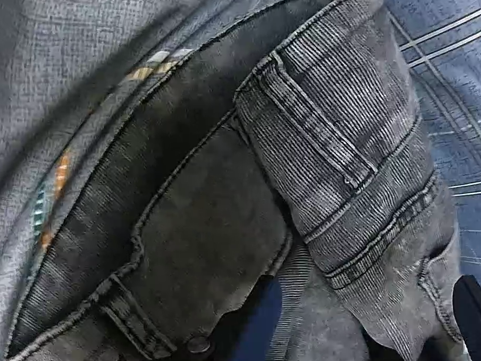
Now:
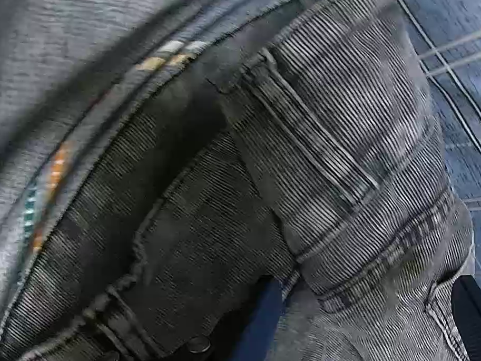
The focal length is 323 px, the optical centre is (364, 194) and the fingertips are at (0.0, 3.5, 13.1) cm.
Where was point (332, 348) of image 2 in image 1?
[319, 329]
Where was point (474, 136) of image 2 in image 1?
[455, 124]
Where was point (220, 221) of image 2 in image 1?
[210, 211]
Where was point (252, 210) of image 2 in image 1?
[237, 200]
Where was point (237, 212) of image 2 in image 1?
[225, 203]
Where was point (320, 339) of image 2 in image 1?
[307, 320]
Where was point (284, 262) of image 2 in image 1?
[269, 249]
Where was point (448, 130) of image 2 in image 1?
[429, 118]
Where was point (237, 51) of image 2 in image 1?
[226, 55]
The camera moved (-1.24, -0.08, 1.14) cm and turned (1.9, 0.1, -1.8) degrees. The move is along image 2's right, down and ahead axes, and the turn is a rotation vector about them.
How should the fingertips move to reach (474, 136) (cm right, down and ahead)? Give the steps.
Match in image 1: (455, 124)
Lens distortion: too large to triangulate
Estimated depth ≈ 26.0 cm
Right of the camera ≈ 9.4 cm
Down from the camera ≈ -4.9 cm
From the fingertips = (right, down, depth) − fingertips = (9.4, -4.9, 26.0) − (0.0, 3.5, 13.1) = (9.4, -8.4, 12.9) cm
Would the fingertips close on that exact spot? no
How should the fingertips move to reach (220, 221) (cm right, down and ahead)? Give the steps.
Match in image 1: (210, 211)
Lens distortion: too large to triangulate
Estimated depth ≈ 11.5 cm
Right of the camera ≈ -5.5 cm
Down from the camera ≈ 1.0 cm
From the fingertips = (right, down, depth) − fingertips = (-5.5, 1.0, 11.5) − (0.0, 3.5, 13.1) = (-5.5, -2.5, -1.6) cm
Would the fingertips close on that exact spot? no
